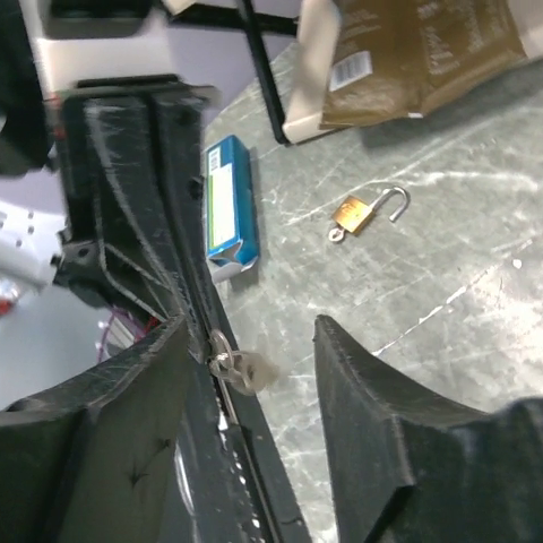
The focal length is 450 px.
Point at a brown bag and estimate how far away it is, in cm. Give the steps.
Location: (408, 55)
Endpoints: (333, 64), (517, 64)
Span in the image = 517 − 333 = 184 px
Real span ≈ 18.5 cm
Distance = focal length × real span ÷ span in the image = 450 × 18.5 ÷ 184 = 45.2 cm
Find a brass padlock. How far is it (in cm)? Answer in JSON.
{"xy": [353, 215], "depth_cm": 44.9}
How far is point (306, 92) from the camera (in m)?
0.561
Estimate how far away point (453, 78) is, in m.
0.414
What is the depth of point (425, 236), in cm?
40.3
